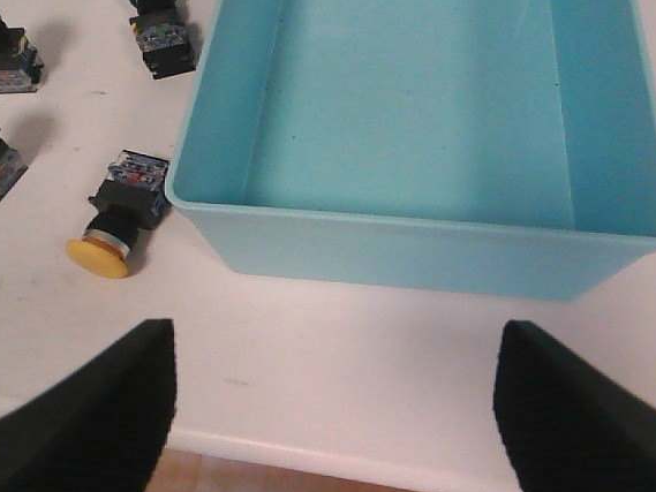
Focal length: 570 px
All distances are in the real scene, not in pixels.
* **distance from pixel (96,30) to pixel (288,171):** 20.9 centimeters
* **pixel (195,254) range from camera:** 36.4 centimeters
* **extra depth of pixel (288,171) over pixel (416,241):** 11.2 centimeters
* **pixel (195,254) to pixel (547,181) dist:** 23.5 centimeters
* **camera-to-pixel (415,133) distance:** 39.5 centimeters
